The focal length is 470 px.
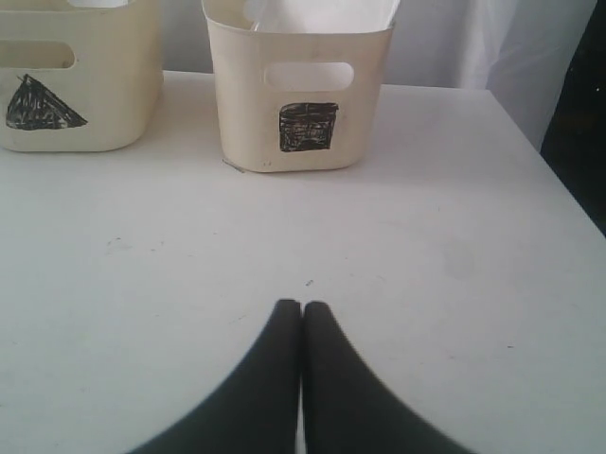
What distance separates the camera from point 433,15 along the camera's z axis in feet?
2.43

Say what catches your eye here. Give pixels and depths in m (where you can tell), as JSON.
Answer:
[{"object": "dark strip", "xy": [579, 124]}, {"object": "white curtain", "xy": [464, 39], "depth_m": 0.766}]

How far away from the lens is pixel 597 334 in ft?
1.11

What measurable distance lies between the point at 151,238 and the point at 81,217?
0.251ft

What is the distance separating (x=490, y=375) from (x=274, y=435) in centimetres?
28.6

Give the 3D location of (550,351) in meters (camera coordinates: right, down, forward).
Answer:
(0.171, 0.099, 0.323)

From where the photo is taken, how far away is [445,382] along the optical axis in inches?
11.86

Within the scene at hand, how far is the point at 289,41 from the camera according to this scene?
0.40 m

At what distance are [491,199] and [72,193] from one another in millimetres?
419

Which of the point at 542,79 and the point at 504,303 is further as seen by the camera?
the point at 542,79

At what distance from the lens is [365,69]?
17.13 inches

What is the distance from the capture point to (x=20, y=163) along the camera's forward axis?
50.8cm

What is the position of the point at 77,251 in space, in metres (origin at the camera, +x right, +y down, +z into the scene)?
(-0.189, 0.036, 0.394)

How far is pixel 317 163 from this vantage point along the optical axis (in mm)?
496

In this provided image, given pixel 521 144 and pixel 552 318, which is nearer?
pixel 552 318

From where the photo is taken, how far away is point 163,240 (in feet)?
1.34

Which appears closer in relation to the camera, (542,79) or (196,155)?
(196,155)

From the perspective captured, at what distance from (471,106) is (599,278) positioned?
344mm
